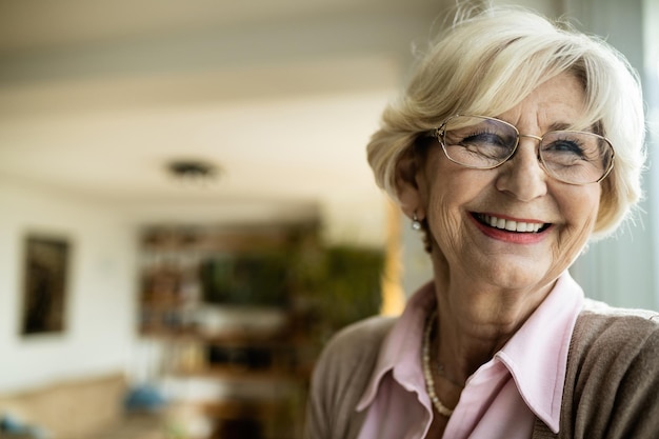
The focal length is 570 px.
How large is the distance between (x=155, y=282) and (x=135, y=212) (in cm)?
103

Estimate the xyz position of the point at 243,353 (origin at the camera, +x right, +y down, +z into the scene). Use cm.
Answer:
(-110, 172, 727)

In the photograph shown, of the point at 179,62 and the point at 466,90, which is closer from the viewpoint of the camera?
the point at 466,90

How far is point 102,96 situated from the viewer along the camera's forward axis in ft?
8.67

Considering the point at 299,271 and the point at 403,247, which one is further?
the point at 299,271

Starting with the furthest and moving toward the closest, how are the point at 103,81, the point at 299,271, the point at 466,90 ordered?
the point at 299,271
the point at 103,81
the point at 466,90

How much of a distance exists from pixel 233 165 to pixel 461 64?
164 inches

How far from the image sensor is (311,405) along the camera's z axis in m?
1.08

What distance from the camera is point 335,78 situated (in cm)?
240

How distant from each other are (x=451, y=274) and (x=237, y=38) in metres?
1.71

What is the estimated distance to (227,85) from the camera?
2480 mm

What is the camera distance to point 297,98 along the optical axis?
8.75 feet

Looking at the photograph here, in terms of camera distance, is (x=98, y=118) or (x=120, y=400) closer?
(x=98, y=118)

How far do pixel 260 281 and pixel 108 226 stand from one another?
6.50ft

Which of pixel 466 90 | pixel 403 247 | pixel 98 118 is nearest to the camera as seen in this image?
pixel 466 90

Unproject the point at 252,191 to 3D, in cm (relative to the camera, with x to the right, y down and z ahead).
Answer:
(-82, -30, 602)

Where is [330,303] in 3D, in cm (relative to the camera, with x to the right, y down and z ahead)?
(0, 59, 397)

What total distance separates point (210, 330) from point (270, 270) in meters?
1.28

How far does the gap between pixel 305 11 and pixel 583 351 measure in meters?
1.77

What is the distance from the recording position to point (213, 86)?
249 cm

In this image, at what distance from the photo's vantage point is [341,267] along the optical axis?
4.06 m

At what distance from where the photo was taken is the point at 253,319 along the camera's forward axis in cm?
741

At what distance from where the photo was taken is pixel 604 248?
1.21 m
